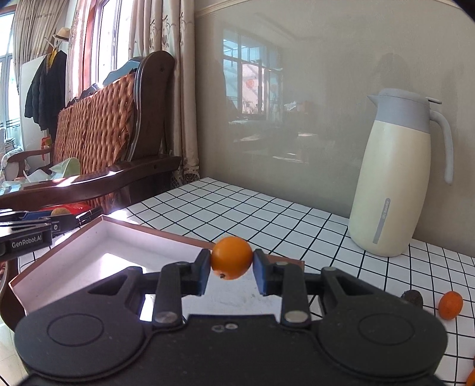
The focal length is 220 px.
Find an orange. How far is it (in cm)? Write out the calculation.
Position in the image: (231, 256)
Opposite edges: (215, 273), (246, 242)
Size in the image = √((246 - 215)² + (273 - 242)²) = 44 px
Actual size ≈ 2.8 cm
Depth = focal length × actual size / size in the image = 220 × 2.8 / 44 = 14.0 cm
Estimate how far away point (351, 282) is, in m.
0.074
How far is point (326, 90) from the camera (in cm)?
40.3
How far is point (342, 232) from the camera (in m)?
0.384
